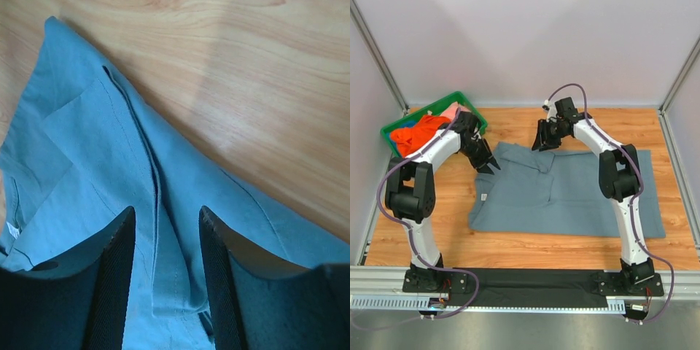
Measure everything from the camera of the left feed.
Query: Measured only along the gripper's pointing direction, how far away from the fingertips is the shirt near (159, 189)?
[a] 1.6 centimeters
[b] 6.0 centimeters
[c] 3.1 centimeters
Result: c
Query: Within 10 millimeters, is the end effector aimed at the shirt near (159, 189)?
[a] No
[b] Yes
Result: a
